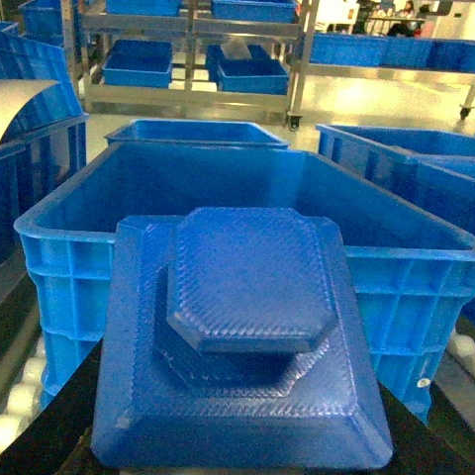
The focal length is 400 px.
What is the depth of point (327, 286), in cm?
6.4
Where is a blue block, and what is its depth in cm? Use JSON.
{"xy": [232, 383], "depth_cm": 6.1}
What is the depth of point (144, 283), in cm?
6.6
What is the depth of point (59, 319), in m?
0.272
